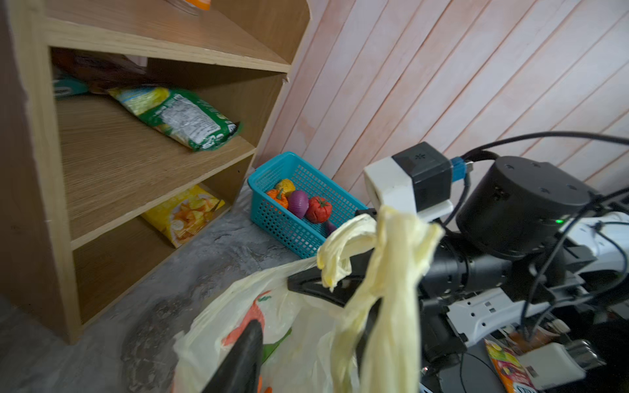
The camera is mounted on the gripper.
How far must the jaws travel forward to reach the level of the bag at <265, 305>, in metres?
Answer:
0.079 metres from the fingertips.
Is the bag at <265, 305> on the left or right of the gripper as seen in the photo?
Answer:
I'm going with left.
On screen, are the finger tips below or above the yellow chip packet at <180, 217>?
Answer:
The finger tips appear below the yellow chip packet at <180, 217> in the shot.
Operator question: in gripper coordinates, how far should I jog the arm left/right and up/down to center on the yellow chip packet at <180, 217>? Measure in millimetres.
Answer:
The gripper should go 224 millimetres left and 111 millimetres down.
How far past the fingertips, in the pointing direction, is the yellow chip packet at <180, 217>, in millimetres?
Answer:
Approx. 282 millimetres.
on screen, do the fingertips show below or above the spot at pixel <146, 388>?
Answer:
The fingertips appear above the spot at pixel <146, 388> in the photo.
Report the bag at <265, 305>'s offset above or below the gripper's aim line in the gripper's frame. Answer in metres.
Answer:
The gripper's vertical error to the bag at <265, 305>, expressed in its own frame, is 0.080 metres down.
